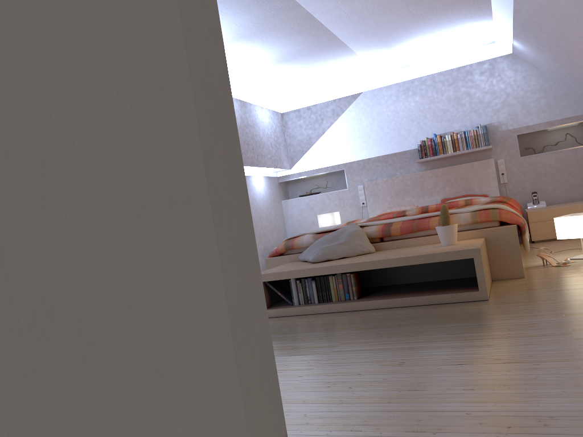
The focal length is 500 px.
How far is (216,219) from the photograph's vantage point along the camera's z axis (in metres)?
1.32

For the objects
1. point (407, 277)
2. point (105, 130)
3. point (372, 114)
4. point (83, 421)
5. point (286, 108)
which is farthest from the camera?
point (286, 108)

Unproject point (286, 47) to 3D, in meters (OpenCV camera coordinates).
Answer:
(-0.05, -1.74, 5.12)

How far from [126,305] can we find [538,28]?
4657mm

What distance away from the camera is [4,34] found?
1560 mm

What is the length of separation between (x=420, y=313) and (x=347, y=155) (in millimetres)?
4363

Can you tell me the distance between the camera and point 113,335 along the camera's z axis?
1.46 metres

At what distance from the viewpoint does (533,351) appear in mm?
1891

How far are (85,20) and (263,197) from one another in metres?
5.46

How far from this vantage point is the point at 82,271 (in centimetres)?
149

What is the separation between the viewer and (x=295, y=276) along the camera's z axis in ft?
11.0

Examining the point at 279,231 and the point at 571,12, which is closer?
the point at 571,12

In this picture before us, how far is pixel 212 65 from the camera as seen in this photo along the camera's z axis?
1419 millimetres

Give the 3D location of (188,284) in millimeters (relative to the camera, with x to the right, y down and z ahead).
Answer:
(-275, 177, 1344)

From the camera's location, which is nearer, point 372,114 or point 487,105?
point 487,105

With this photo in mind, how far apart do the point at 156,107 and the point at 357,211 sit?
575 cm

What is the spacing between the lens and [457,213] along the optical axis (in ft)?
12.4

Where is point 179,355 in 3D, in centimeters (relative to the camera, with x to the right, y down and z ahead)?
(-30, 37, 137)

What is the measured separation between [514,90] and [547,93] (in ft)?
1.21

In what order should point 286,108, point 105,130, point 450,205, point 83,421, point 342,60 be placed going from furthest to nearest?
point 286,108
point 342,60
point 450,205
point 83,421
point 105,130

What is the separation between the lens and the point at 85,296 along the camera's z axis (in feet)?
4.89

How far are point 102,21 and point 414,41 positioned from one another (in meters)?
4.83

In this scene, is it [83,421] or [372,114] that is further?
[372,114]
